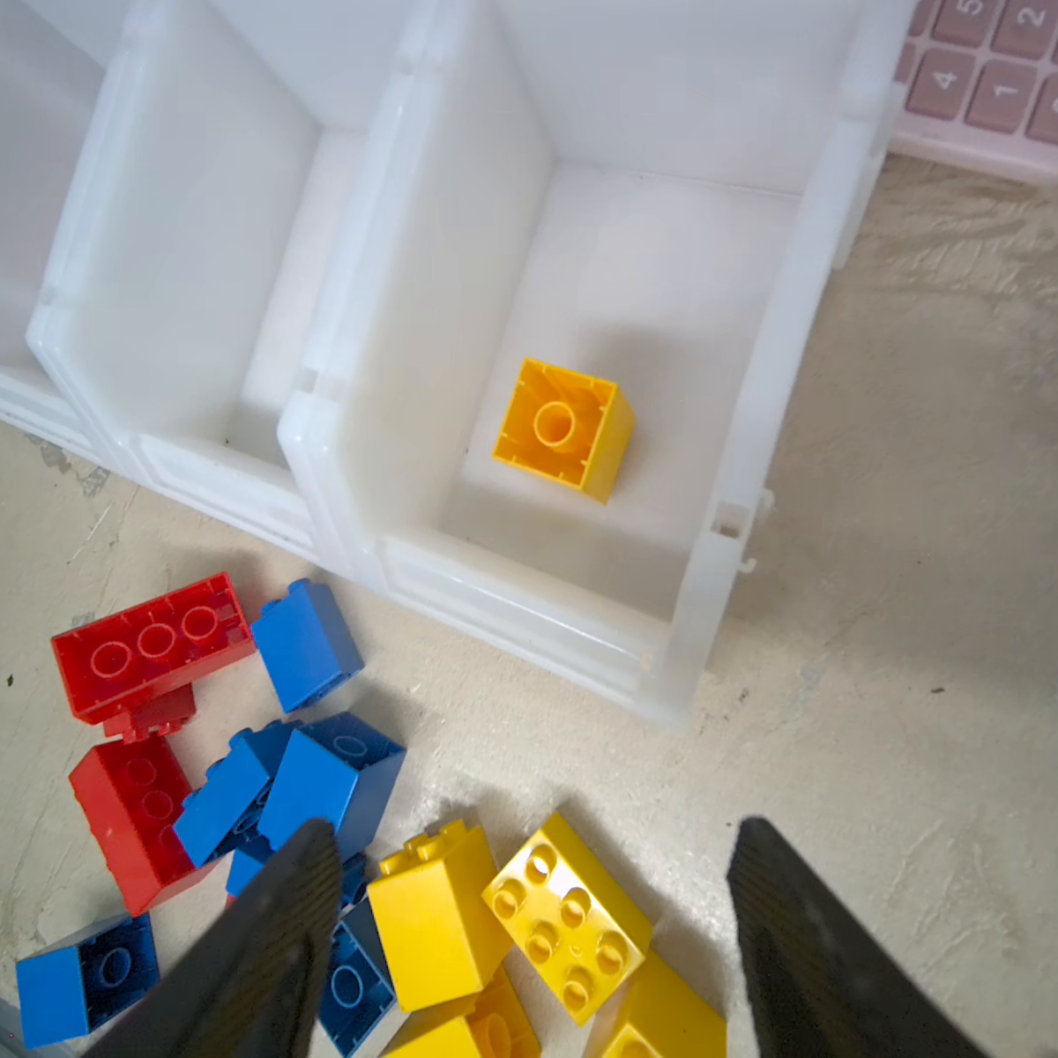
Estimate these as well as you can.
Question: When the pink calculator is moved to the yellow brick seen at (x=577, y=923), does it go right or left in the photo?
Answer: left

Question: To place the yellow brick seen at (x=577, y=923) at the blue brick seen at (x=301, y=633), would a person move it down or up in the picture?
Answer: up

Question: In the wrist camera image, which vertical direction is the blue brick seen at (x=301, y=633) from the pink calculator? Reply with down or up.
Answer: down

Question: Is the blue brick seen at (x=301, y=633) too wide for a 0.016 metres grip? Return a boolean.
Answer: true

